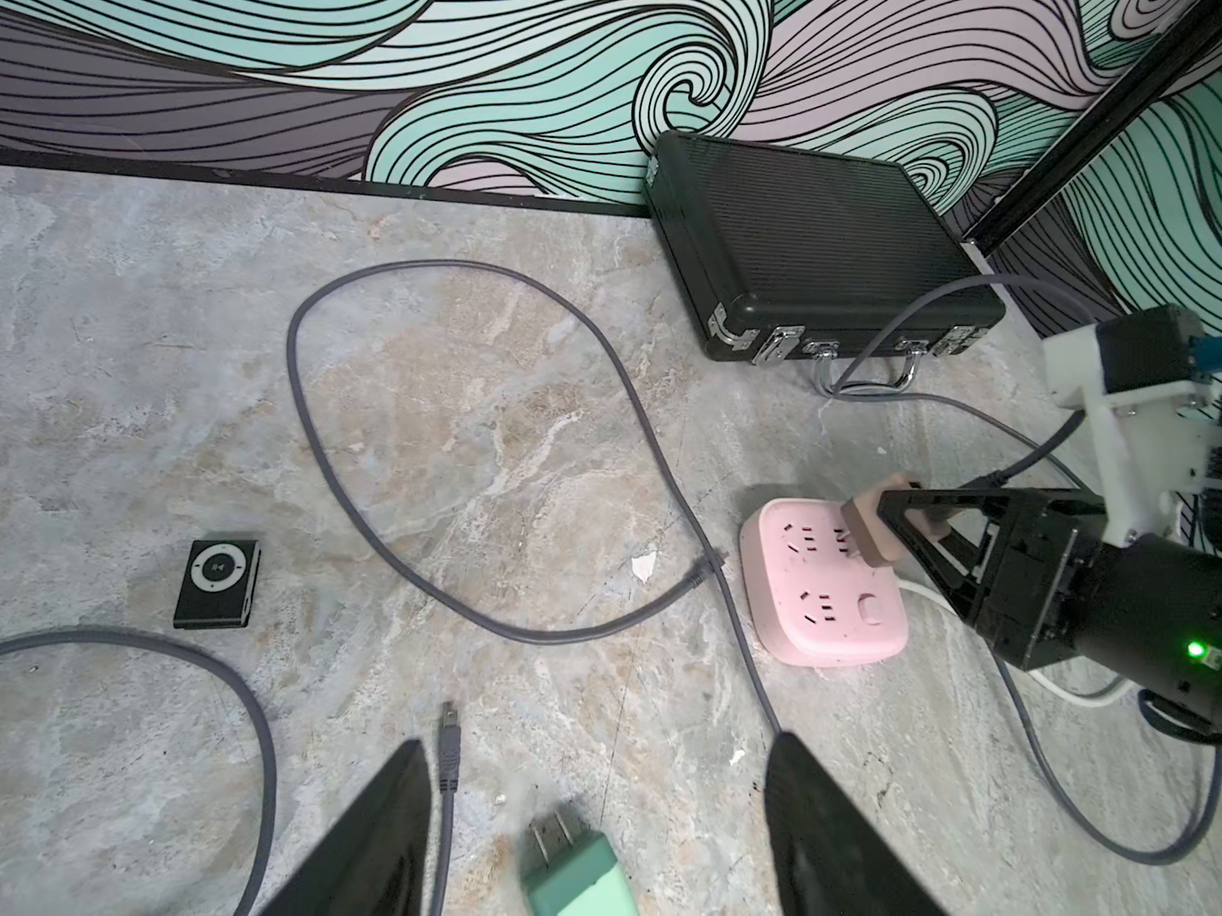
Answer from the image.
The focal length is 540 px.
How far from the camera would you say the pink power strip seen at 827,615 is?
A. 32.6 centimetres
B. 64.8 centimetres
A
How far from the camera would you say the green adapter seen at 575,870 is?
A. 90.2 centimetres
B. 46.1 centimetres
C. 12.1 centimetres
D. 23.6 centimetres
D
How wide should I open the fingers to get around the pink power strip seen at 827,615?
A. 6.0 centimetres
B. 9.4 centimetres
B
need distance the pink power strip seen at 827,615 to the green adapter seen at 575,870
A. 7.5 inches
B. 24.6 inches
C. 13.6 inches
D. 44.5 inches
A
